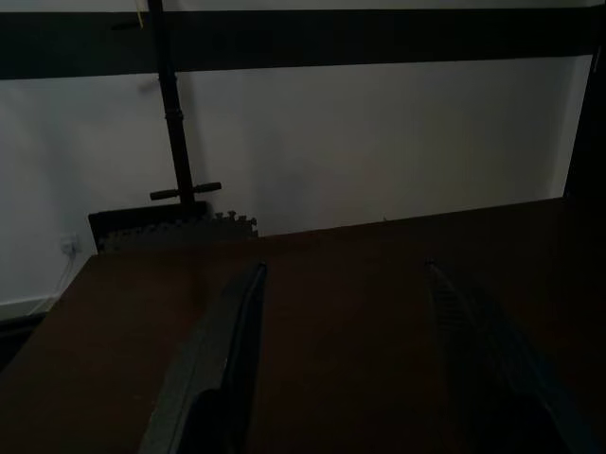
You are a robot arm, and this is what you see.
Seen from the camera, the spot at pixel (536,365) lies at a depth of 0.071 meters.
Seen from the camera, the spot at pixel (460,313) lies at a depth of 0.087 meters.
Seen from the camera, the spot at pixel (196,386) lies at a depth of 0.066 meters.
